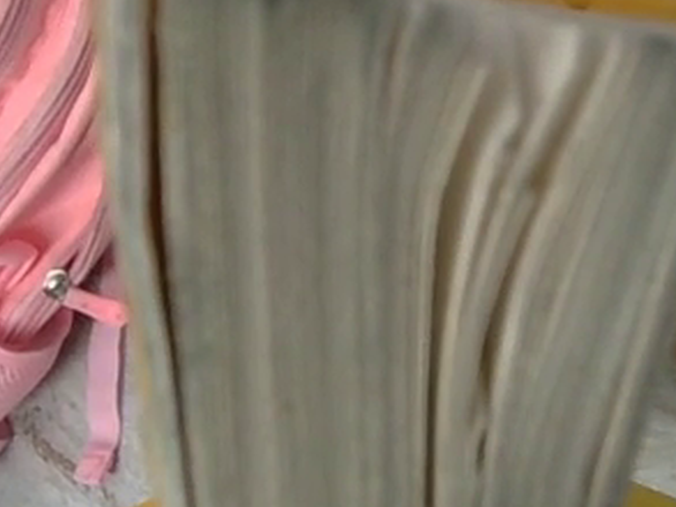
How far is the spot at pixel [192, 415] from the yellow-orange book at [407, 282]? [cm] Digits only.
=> 1.5
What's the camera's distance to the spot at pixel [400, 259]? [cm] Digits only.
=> 5.2
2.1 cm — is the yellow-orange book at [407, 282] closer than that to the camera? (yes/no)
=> No
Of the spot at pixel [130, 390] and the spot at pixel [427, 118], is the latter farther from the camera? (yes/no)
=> No
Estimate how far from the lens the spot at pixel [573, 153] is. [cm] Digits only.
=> 5.0
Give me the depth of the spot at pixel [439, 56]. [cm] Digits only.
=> 4.9
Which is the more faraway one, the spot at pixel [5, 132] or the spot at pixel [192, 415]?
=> spot at pixel [5, 132]
